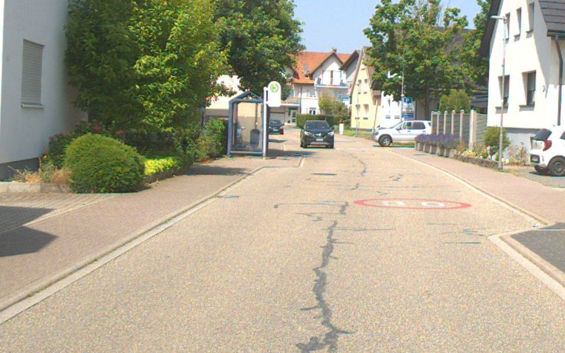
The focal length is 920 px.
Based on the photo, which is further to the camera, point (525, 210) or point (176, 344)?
point (525, 210)

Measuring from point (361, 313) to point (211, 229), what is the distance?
6.41m

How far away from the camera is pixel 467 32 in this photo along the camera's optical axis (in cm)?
6428

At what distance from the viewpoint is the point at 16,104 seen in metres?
19.9

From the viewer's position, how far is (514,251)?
1149cm

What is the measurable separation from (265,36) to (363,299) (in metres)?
30.7

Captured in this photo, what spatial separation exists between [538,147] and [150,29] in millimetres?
12350

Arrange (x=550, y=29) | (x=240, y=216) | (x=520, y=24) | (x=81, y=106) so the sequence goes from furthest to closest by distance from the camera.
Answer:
(x=520, y=24)
(x=550, y=29)
(x=81, y=106)
(x=240, y=216)

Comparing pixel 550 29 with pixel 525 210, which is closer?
pixel 525 210

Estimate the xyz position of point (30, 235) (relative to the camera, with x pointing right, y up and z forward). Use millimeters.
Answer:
(-3164, -701, 12165)

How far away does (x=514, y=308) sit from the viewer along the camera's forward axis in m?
7.96

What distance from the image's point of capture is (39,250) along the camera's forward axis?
11.1 m

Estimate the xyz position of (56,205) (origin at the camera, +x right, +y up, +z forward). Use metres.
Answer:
(-3.84, -0.45, 16.44)

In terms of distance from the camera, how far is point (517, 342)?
263 inches

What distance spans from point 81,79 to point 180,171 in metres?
3.62

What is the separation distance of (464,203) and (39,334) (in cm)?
1268

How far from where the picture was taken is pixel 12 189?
1888 cm

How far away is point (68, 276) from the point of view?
9.62 meters

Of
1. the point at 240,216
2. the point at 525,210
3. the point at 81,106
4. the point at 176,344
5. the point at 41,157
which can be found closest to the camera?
the point at 176,344

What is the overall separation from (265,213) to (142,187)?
498 cm

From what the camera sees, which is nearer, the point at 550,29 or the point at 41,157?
the point at 41,157

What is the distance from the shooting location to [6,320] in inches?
298

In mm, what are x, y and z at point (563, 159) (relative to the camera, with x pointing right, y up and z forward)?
(8594, 458, 27615)
